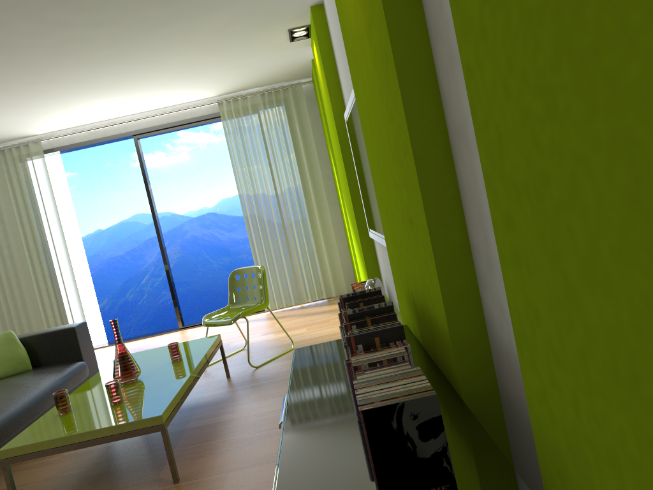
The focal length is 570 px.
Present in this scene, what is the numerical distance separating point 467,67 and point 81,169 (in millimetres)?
12676

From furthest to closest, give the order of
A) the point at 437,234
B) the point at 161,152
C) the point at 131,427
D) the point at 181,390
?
the point at 161,152, the point at 181,390, the point at 131,427, the point at 437,234

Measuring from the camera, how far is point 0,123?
570cm

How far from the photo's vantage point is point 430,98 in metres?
1.48

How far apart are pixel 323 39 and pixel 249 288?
2167 mm

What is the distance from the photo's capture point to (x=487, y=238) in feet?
4.39

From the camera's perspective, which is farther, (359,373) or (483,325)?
(483,325)

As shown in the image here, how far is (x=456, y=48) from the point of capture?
4.12 feet

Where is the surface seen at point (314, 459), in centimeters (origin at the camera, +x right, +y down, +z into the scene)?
(-3, 52, 137)

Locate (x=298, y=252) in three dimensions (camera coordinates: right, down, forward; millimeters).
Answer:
(-342, 96, 6815)

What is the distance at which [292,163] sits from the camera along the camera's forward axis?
22.1 feet

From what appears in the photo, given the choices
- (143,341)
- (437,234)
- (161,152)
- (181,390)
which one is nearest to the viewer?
(437,234)

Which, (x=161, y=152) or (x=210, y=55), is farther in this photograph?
(x=161, y=152)

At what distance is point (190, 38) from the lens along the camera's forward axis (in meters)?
4.41

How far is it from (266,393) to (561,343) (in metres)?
3.26

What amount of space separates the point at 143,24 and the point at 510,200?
3744 millimetres

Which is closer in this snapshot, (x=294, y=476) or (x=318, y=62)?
(x=294, y=476)

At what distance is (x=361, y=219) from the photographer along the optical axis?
4401 mm

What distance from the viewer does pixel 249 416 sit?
3.45 meters

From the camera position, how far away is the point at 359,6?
185 cm

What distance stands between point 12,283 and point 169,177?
21.1 ft

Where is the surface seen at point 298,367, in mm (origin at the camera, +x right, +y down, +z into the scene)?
(-107, 471, 2179)

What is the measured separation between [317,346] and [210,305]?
11.0 m
